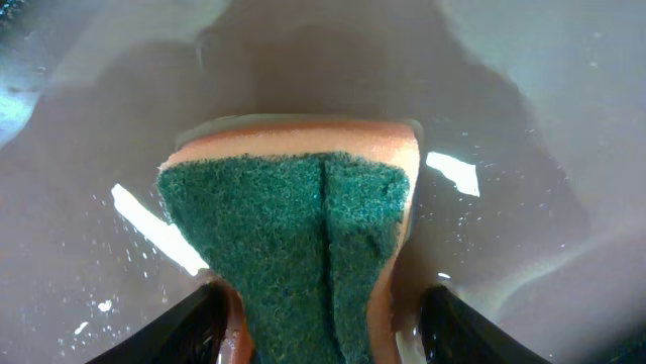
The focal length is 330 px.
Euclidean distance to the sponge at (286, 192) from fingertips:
43 mm.
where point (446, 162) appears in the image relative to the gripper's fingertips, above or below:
Above.
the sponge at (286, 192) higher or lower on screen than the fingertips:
Higher.
